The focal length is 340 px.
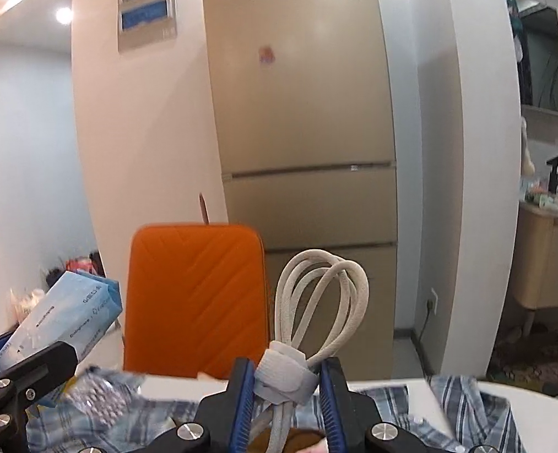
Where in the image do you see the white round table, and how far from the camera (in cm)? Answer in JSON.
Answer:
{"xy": [545, 433], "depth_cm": 25.9}

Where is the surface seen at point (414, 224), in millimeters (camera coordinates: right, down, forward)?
(633, -24, 1503)

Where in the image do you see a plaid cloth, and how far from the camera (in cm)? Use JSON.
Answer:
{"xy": [491, 420], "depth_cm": 28.9}

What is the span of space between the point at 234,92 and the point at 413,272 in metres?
1.182

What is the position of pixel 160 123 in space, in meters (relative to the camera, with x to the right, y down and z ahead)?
(-0.551, -0.499, 1.473)

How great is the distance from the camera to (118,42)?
1.375m

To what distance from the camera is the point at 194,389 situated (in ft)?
1.436

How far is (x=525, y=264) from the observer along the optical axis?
1064mm

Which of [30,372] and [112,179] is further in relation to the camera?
[112,179]

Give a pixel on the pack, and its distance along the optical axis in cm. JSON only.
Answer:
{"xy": [66, 316], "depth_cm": 14.9}

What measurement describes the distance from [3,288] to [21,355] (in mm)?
2867

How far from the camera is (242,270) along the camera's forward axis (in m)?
0.609

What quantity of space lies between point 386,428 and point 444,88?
126.5 centimetres

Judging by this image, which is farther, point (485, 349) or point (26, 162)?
point (26, 162)

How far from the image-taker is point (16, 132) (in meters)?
2.211

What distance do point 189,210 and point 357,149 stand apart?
92.2 centimetres

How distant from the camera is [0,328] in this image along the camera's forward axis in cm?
193.8

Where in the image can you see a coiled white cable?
(320,294)

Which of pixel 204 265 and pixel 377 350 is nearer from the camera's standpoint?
pixel 204 265

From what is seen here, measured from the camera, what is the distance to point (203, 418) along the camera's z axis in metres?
0.078

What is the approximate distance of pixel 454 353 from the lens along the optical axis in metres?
1.152
